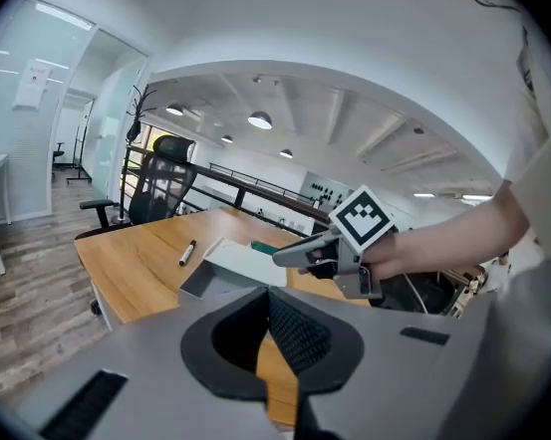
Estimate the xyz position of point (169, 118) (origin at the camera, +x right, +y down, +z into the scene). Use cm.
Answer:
(-398.1, -387.0, 430.0)

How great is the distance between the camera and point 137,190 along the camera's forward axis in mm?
842

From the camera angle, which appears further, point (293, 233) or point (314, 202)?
point (314, 202)

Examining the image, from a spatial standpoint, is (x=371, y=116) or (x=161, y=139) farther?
(x=371, y=116)

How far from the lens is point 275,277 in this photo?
1.426ft

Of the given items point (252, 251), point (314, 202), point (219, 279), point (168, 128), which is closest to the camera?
point (219, 279)

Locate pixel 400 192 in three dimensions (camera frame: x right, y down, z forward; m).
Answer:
(6.616, -1.423, 6.693)

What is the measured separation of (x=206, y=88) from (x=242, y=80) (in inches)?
59.51

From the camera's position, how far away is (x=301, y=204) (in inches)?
47.33

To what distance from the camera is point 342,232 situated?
0.180m

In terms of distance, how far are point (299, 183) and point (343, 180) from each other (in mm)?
2215

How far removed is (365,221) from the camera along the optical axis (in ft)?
0.566

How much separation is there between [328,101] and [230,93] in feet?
10.149

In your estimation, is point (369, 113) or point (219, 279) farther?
point (369, 113)

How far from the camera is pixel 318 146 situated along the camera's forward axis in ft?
22.312

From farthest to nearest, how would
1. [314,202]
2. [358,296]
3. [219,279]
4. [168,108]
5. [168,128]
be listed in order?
1. [314,202]
2. [168,128]
3. [168,108]
4. [219,279]
5. [358,296]

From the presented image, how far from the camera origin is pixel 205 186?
7.744 metres

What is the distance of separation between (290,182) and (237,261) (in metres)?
7.523

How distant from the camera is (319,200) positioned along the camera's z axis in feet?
28.238

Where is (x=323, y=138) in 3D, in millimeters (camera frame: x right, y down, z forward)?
(2169, -3629, 6123)

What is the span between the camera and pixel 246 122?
605.2 cm

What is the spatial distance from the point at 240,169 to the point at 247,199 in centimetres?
174.6

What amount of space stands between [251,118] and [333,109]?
9.243ft
